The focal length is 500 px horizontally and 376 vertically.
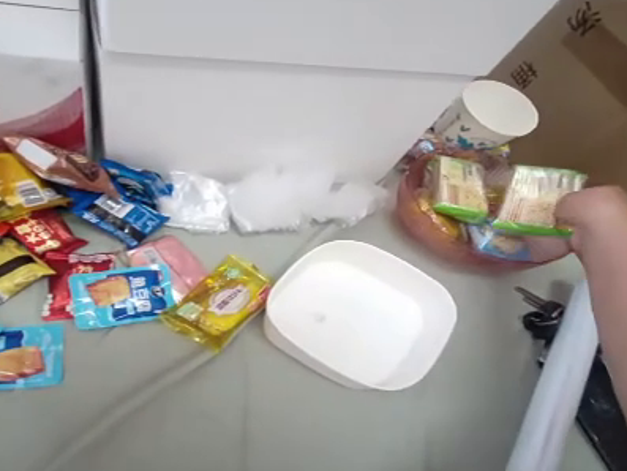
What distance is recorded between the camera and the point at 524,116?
2.227 feet

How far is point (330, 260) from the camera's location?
20.99 inches

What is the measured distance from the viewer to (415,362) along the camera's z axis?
47.2 centimetres

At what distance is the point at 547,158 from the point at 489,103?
0.143m

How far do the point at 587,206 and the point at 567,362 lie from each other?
20.8 centimetres

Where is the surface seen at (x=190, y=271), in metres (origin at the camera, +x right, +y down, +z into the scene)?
(-0.124, 0.048, 0.493)

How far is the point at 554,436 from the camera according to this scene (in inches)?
18.86

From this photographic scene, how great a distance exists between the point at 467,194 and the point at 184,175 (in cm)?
32.6

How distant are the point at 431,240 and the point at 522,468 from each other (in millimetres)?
312

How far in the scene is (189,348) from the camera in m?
0.443

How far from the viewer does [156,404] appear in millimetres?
403

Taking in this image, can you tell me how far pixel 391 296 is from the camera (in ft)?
1.690

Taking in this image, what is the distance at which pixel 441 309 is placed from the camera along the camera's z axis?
51.0cm

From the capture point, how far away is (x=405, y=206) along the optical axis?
611 mm

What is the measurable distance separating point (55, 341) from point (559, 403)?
476 mm

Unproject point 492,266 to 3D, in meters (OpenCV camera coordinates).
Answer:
(0.219, 0.051, 0.641)

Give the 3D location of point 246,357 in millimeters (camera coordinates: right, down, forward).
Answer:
(-63, 149, 454)

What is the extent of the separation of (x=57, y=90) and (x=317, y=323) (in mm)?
372
